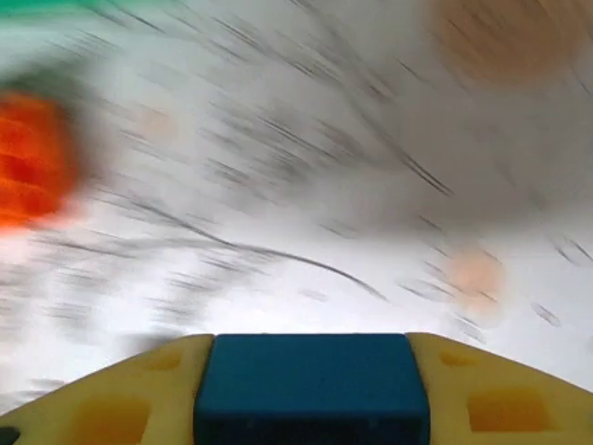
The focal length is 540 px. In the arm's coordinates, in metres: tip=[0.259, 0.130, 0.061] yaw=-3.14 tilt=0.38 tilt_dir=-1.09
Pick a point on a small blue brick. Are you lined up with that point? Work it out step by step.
Small blue brick: at (322, 412)
Going straight down, the gripper lands at: (308, 362)
Offset right in the image ≈ 0.007 m
Offset up in the image ≈ 0.009 m (measured parallel to the ground, though from here the point appears below the landing spot)
Image right, in the arm's axes = (cos(yaw), sin(yaw)) = (cos(-3.14), sin(-3.14)) = (-1.000, -0.002)
Image up, in the arm's axes = (-sin(yaw), cos(yaw)) = (0.002, -1.000)
Move = offset right × image right + offset up × image up = 0.007 × (-1.000, -0.002) + 0.009 × (0.002, -1.000) = (-0.007, -0.009) m
New position = tip + move = (0.259, 0.130) + (-0.007, -0.009) = (0.252, 0.121) m
Length of the move = √((-0.007)² + (-0.009)²) = 0.011 m
Lined up (within 0.02 m)? 0.011 < 0.02, so yes
